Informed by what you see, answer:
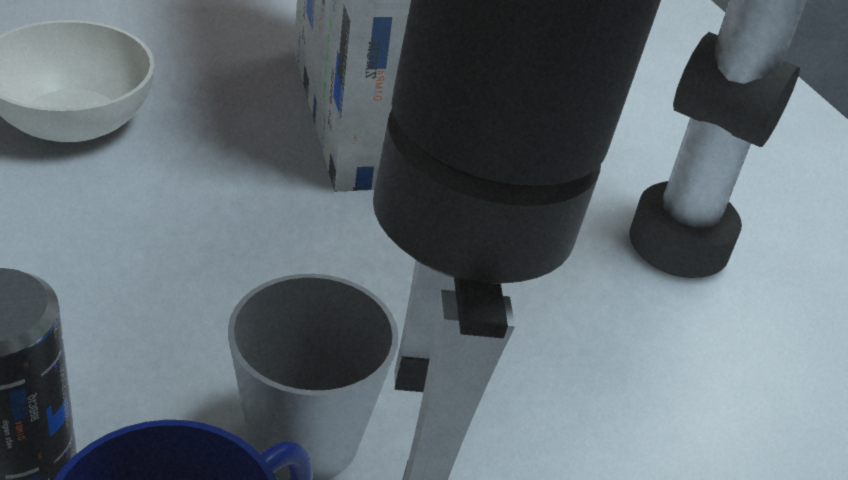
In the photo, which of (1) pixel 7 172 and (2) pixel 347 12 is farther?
(1) pixel 7 172

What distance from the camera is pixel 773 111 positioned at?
2.099 feet

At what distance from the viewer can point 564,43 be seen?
0.265 meters

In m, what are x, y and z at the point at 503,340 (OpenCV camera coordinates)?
(0.023, 0.030, 0.319)

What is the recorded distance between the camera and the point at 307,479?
0.480m

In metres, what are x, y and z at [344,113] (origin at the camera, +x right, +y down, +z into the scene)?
(-0.052, -0.082, 0.707)

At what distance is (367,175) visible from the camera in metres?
0.745

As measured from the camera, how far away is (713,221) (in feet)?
2.339

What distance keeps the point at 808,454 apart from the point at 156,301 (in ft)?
1.279

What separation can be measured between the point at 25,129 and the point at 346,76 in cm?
22.0

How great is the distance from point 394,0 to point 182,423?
1.061 ft

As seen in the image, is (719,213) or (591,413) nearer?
(591,413)

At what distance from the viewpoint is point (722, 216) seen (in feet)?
2.372

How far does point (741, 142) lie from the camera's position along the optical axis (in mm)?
671

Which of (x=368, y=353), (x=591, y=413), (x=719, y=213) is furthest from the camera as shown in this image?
(x=719, y=213)

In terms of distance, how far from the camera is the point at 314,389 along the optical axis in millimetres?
596

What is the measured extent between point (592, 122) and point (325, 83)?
489mm

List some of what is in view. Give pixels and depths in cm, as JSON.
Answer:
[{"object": "cup", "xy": [311, 354], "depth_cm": 58.4}]
